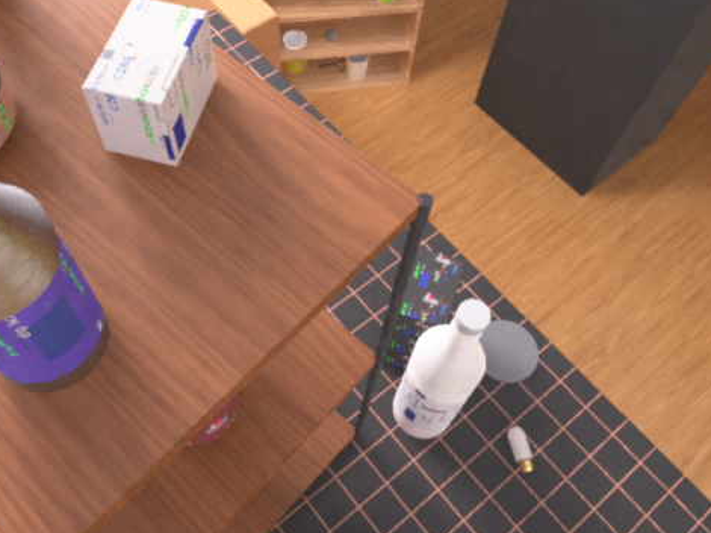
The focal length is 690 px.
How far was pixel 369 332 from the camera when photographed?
0.945 metres

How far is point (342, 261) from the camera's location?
381mm

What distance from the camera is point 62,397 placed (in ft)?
1.095

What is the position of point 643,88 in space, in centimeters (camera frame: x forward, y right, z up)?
(177.8, 73.3, 45.3)

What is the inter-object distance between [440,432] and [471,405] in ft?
0.194

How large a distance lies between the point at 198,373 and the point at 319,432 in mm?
539

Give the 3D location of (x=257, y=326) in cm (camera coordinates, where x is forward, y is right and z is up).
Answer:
(35.9, -5.1, -3.1)

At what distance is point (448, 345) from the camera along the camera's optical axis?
681 millimetres

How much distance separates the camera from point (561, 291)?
80.02 inches

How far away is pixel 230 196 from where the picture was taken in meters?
0.396

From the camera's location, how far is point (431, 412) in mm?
784

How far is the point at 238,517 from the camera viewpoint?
2.649 ft

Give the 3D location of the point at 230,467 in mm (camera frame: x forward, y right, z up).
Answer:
(579, -105, -169)

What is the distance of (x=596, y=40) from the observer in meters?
1.804

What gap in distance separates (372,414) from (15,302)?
2.217ft

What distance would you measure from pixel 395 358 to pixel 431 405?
0.145m
